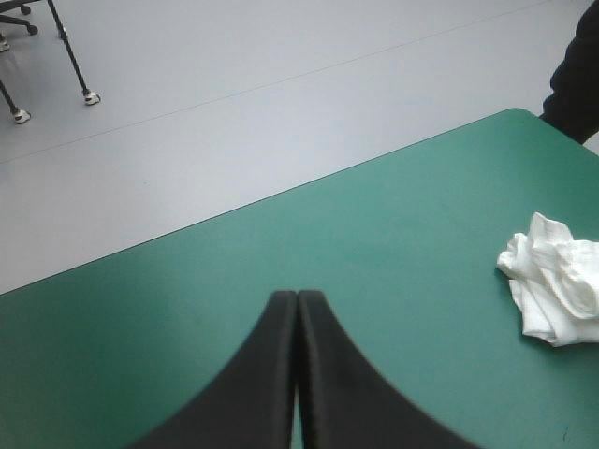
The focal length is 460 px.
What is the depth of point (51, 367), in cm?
60.5
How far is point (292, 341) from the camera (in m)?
0.09
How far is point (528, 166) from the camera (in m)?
0.84
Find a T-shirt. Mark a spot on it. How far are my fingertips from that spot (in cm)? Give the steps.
Where the fingertips would meet: pixel (301, 323), depth: about 12.0 cm
T-shirt: pixel (557, 290), depth: about 60.7 cm
Forward = object depth - fingertip depth = 60.7 - 12.0 = 48.7 cm
Right of the fingertips: about 33.8 cm
Down from the fingertips: about 8.4 cm
Distance = sqrt(forward^2 + right^2 + down^2) = sqrt(48.7^2 + 33.8^2 + 8.4^2) = 59.9 cm
